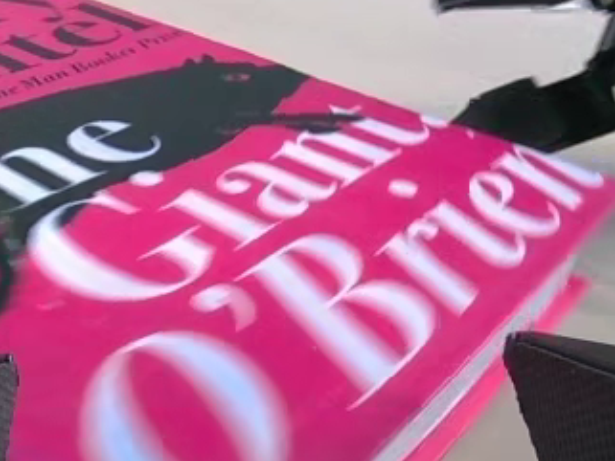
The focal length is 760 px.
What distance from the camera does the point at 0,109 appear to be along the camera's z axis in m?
0.204

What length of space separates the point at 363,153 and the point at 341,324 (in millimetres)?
70

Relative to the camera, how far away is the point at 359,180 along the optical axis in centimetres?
19.6

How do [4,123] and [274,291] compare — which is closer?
[274,291]

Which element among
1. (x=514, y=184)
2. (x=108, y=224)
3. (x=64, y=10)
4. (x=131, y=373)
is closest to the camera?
(x=131, y=373)

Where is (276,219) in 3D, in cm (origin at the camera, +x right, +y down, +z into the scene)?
(-0.7, -0.2, 17.5)

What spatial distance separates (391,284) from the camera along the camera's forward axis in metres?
0.163

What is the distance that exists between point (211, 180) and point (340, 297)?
49mm

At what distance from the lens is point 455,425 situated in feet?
0.576

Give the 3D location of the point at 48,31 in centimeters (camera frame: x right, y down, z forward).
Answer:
(-9.0, -7.0, 26.2)

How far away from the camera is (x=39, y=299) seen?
0.141 metres

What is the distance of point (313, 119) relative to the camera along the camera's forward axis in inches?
8.66

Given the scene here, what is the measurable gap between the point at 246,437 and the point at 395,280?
0.056m

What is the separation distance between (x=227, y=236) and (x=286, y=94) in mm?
78

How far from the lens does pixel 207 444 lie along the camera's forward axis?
0.396 feet

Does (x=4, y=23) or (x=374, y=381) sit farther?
(x=4, y=23)

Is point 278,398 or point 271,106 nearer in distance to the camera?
point 278,398

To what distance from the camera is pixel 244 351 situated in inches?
5.43

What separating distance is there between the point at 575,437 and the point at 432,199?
0.365 ft

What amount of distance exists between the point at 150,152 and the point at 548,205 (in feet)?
0.335

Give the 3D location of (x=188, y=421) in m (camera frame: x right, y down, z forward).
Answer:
(-0.020, 0.032, 0.123)

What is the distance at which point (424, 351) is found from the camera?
0.486 feet

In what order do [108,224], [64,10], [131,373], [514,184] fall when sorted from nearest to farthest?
[131,373] < [108,224] < [514,184] < [64,10]
